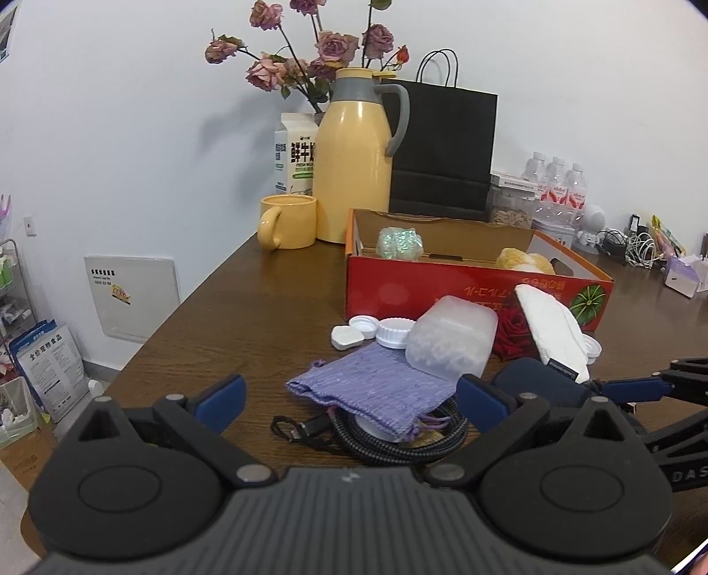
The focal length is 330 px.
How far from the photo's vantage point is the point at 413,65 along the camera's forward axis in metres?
0.638

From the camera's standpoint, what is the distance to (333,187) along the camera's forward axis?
20.93 inches

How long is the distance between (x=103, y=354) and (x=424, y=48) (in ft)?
5.111

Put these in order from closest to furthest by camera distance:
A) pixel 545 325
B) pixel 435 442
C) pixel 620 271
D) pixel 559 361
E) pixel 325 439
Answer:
pixel 435 442 → pixel 325 439 → pixel 559 361 → pixel 545 325 → pixel 620 271

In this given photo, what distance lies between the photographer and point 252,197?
2.634ft

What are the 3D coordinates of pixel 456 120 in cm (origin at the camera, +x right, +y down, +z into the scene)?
(21.7, -36.4, 59.5)

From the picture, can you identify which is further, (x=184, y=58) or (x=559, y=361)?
(x=184, y=58)

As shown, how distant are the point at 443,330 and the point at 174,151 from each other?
0.860 meters

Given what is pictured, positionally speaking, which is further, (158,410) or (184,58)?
(184,58)

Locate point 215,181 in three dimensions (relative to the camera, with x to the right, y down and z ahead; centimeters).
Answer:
(-36.0, -30.1, 78.7)

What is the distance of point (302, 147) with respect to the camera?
580 millimetres

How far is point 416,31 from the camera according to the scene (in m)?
0.595

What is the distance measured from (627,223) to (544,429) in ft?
3.505

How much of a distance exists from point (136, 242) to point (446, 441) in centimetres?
104.1

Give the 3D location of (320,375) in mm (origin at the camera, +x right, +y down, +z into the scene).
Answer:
(-21, 54, 217)

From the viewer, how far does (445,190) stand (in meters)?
0.659

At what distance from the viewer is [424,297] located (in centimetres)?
32.0

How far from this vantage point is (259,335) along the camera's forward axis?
0.311m

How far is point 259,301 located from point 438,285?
0.199 meters

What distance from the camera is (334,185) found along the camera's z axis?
0.530 metres

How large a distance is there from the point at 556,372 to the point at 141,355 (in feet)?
1.194

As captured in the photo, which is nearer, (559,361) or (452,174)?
(559,361)

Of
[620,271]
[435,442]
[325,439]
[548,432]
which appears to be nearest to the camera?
[548,432]
